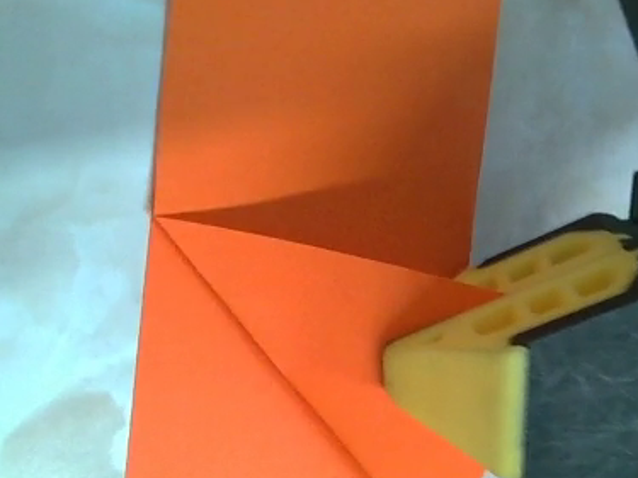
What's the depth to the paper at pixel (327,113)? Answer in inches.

7.0

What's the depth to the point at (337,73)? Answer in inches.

7.0

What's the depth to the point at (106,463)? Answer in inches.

5.8

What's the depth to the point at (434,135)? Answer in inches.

7.9

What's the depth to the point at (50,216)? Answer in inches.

5.5

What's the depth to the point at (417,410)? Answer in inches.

6.2

